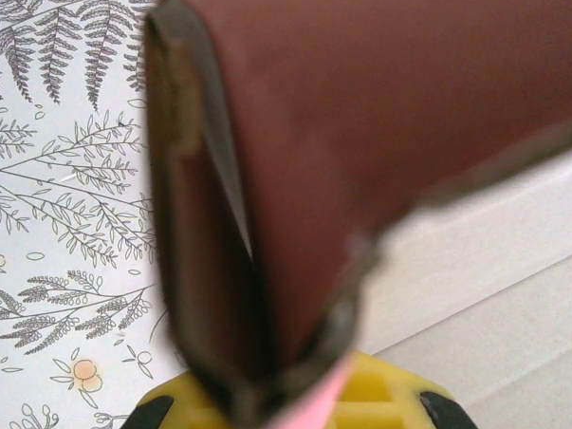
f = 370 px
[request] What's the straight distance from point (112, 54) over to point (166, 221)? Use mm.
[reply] 87 millimeters
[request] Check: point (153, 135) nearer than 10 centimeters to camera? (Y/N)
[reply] N
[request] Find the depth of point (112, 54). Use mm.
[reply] 183 millimeters
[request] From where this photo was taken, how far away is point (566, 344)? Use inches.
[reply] 9 inches
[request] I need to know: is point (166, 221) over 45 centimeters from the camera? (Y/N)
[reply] N
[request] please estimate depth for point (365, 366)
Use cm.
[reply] 7 centimeters
